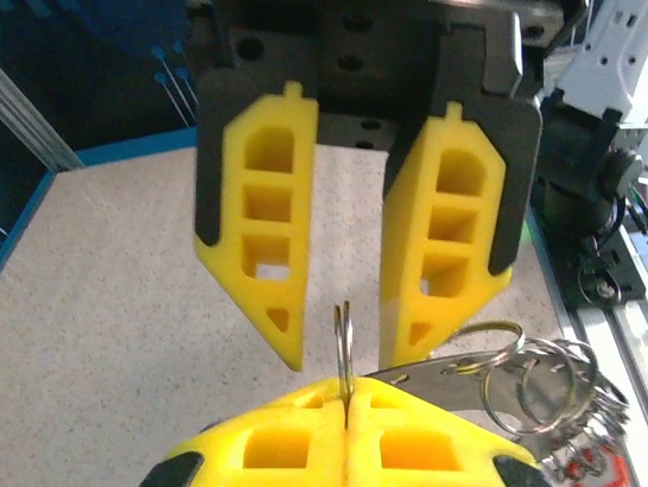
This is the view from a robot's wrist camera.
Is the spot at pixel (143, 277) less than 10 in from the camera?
nope
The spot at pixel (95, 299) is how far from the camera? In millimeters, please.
582 mm
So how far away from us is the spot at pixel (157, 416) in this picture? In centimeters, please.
46 cm
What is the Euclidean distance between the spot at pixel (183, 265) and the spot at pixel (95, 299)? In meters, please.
0.12 m
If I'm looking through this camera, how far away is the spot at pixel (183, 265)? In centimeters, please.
58 cm
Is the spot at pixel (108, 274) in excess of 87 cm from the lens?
nope
